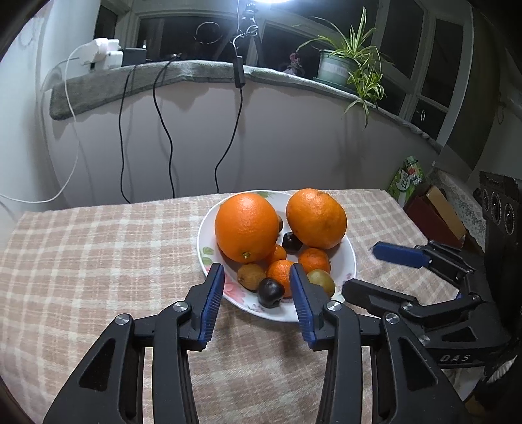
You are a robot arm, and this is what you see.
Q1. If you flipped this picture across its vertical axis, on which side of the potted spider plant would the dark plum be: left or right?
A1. Right

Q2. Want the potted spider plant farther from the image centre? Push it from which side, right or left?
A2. Left

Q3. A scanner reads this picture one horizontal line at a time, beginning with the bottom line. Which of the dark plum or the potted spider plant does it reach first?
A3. The dark plum

